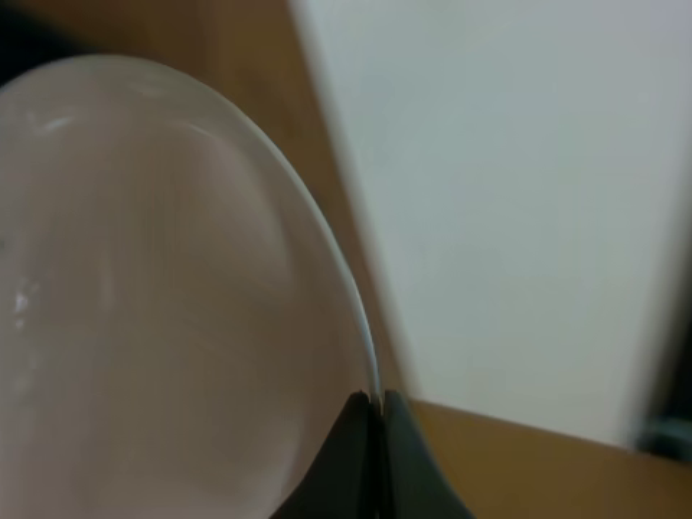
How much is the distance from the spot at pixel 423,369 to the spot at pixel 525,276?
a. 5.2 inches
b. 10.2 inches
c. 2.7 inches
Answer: b. 10.2 inches
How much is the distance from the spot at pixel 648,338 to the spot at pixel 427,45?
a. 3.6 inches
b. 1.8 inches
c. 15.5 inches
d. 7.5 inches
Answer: c. 15.5 inches
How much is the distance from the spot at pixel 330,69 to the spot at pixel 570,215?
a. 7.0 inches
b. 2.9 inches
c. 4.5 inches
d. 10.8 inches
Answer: d. 10.8 inches
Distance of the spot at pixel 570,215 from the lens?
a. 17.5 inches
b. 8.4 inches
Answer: a. 17.5 inches
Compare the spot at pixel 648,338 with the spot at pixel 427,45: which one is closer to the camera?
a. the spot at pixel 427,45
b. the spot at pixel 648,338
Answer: a. the spot at pixel 427,45
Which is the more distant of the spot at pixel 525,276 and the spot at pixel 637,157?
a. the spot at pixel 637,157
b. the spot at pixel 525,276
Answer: b. the spot at pixel 525,276
